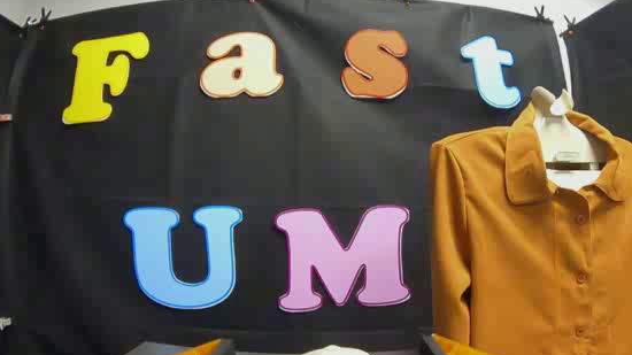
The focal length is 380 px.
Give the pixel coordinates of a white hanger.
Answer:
(561,134)

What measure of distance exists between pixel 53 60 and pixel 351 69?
3.162ft

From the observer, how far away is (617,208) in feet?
1.371

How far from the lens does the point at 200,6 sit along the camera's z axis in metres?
1.026

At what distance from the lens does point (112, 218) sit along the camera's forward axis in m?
0.889

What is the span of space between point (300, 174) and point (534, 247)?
2.107 ft

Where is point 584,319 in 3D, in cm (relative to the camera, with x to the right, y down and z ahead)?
(36.8, 22.4, 38.5)

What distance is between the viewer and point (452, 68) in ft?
3.520

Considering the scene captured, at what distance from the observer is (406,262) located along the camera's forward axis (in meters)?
0.940

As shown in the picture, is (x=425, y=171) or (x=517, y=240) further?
(x=425, y=171)

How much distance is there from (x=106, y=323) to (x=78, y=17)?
111.3 centimetres

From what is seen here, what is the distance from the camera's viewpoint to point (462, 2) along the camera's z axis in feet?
3.714

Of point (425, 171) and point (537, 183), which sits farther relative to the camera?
point (425, 171)

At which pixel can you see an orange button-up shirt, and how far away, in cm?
(549, 261), 41.4 cm

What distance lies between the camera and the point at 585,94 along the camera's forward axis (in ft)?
3.581

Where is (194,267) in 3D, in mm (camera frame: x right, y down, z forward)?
(-307, 257, 891)

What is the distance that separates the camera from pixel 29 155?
34.97 inches

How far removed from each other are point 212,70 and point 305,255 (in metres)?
0.629
